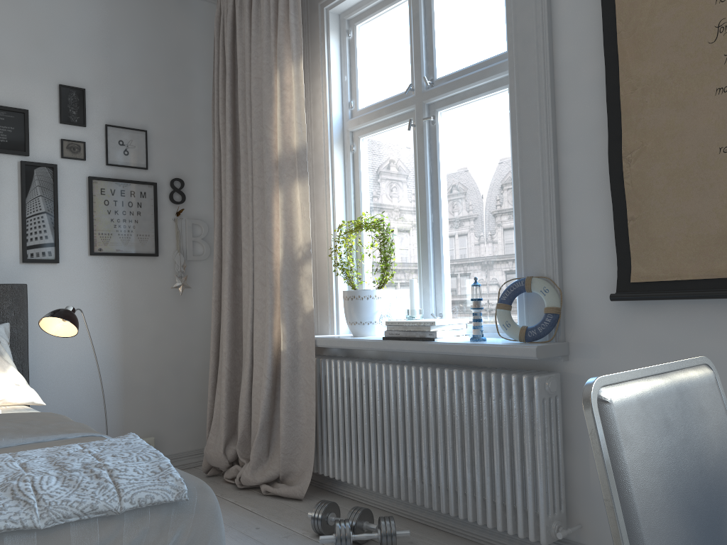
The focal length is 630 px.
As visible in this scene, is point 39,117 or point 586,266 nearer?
point 586,266

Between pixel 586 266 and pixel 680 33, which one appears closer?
pixel 680 33

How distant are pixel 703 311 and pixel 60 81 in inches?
123

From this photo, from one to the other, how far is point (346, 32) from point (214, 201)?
1.14 meters

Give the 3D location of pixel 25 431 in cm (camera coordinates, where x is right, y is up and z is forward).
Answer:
(-97, -43, 182)

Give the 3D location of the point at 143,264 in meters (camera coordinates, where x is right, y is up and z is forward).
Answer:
(-1.22, 0.11, 3.48)

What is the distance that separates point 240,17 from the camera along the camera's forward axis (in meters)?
3.31

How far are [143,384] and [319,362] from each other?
113 cm

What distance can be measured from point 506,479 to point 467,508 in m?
0.23

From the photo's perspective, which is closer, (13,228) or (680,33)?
(680,33)

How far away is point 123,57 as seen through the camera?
11.3 feet

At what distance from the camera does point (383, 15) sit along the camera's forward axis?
117 inches

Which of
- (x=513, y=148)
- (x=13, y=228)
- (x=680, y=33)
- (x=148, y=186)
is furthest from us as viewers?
(x=148, y=186)

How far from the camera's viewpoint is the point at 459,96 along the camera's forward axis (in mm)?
2587

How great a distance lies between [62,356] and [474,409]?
7.05ft

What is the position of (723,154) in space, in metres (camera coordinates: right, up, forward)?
(0.97, 0.35, 1.70)

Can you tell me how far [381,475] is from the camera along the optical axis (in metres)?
2.61

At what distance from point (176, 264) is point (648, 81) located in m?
2.60

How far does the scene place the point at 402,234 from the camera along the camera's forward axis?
2890mm

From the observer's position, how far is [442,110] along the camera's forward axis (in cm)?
267

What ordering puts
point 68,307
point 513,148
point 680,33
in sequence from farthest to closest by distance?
1. point 68,307
2. point 513,148
3. point 680,33

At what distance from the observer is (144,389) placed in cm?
345

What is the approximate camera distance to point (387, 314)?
275cm
